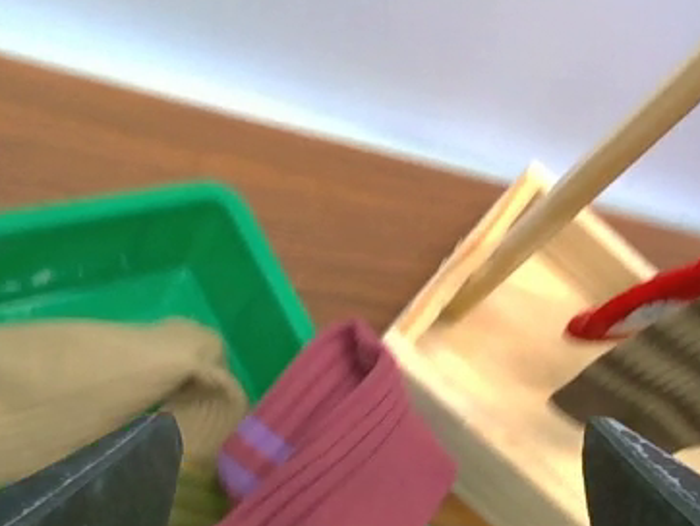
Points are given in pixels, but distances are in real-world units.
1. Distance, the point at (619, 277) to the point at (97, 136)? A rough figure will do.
15 inches.
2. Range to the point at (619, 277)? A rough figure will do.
22 inches.
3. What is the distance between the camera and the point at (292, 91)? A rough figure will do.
22 inches.
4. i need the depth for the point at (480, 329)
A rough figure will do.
20 inches.
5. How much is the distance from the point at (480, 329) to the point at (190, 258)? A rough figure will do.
8 inches.
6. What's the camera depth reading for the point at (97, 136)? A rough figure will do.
19 inches.
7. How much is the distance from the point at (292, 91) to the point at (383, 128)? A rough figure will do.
3 inches.
